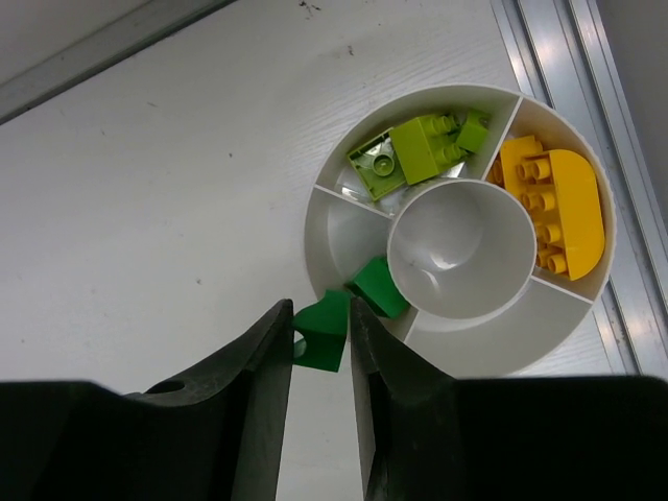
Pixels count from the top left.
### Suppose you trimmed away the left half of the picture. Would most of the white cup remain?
yes

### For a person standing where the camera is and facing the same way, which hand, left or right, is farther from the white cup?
left

